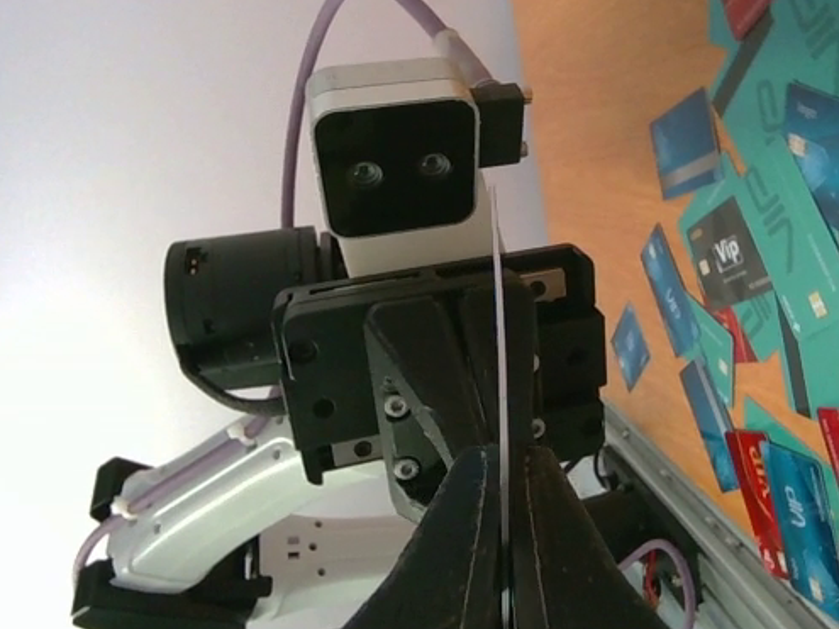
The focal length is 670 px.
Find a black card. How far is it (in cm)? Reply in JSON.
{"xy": [731, 268], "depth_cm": 37.3}
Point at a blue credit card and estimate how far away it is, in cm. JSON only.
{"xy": [795, 475], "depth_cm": 34.8}
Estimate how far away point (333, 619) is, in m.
0.789
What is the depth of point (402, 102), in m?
0.164
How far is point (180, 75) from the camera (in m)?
0.775
